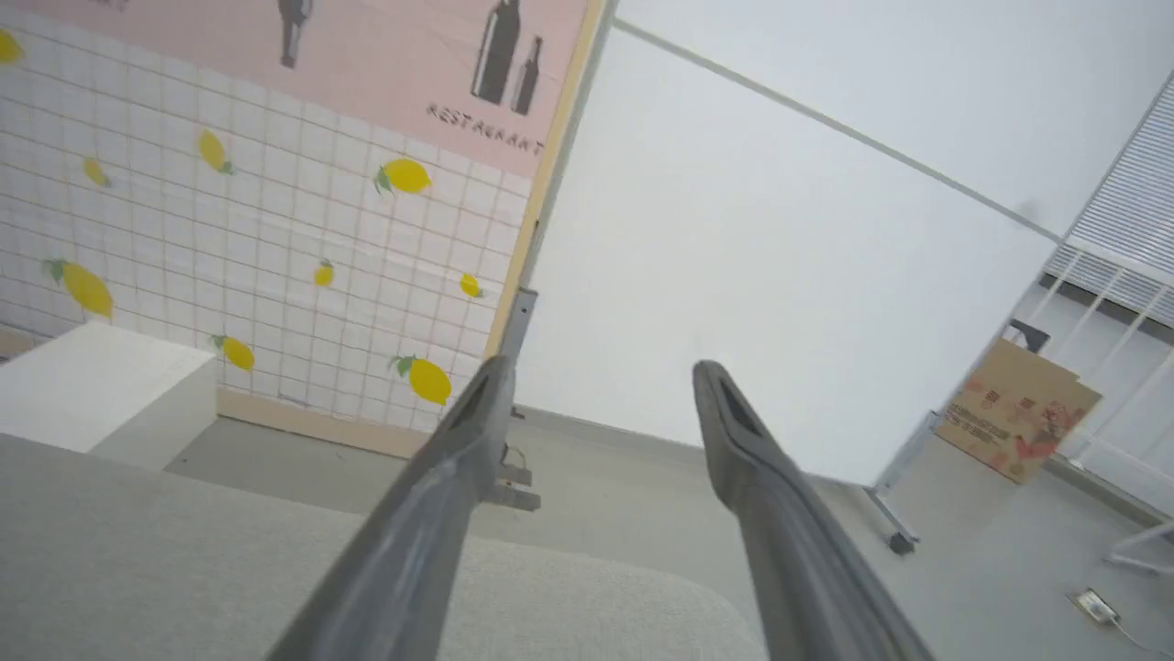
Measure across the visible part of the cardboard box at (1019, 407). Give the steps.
True size ≈ 42.4 cm
Opposite edges: (983, 461), (1052, 362)
Size in pixels = √((1052 - 983)² + (461 - 362)²) = 121 px
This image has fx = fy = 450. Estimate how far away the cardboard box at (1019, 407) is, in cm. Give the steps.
Distance = focal length · true size / size in pixels = 450 · 42.4 / 121 = 157.7 cm
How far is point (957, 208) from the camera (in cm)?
84.2
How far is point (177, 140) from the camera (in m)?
0.587
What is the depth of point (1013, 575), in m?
1.132
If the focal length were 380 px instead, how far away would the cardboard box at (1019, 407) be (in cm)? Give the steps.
Distance = focal length · true size / size in pixels = 380 · 42.4 / 121 = 133.2 cm
